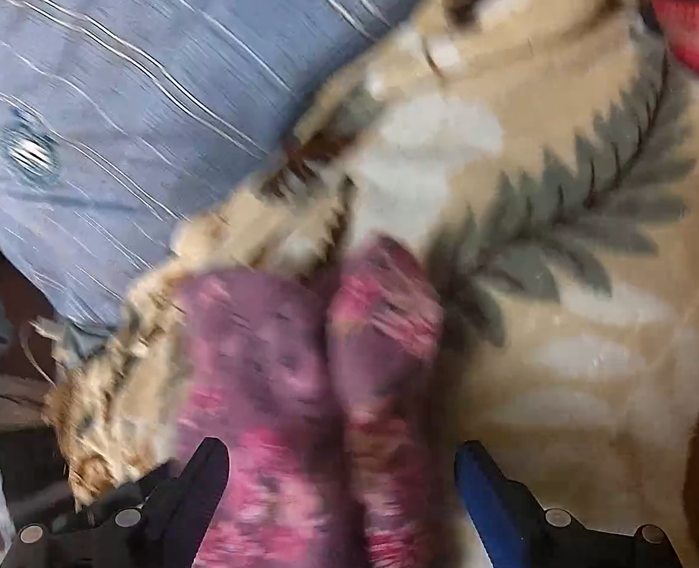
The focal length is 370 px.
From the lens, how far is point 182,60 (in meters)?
0.230

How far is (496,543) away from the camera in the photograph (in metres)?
0.068

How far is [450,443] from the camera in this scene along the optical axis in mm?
114

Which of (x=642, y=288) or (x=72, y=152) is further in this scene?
(x=72, y=152)

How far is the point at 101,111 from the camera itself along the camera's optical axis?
0.277 metres

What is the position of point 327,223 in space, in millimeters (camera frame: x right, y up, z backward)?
(-13, 37, -218)

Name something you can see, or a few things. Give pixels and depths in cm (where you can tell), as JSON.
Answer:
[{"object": "blanket", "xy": [598, 354], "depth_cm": 8.9}, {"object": "garment", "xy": [294, 414]}]

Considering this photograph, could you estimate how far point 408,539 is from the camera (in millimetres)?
92

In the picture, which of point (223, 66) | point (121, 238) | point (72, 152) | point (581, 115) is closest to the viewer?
point (581, 115)

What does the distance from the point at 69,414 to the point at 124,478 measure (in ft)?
0.962

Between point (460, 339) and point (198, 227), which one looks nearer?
point (460, 339)

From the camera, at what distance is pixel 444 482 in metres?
0.109

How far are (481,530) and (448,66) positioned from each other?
0.648ft

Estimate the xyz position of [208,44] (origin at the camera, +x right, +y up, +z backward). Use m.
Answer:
(-0.100, 0.184, -0.217)

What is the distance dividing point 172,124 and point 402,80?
0.211 meters

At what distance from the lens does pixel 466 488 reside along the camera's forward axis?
3.61 inches

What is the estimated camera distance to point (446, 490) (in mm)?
107

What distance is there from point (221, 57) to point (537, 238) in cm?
24.7
